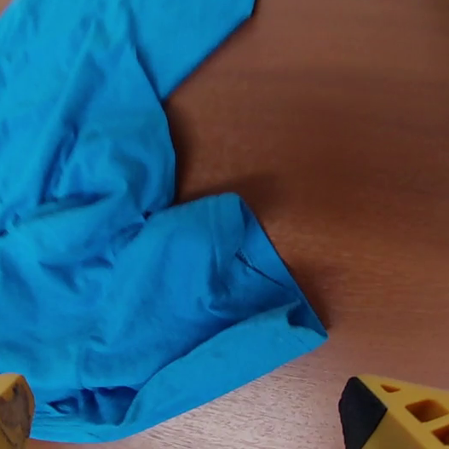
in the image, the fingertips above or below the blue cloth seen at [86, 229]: below
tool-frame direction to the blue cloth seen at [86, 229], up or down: down
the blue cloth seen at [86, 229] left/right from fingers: 79 millimetres to the left
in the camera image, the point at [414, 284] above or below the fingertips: above
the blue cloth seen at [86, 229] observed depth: 241 millimetres
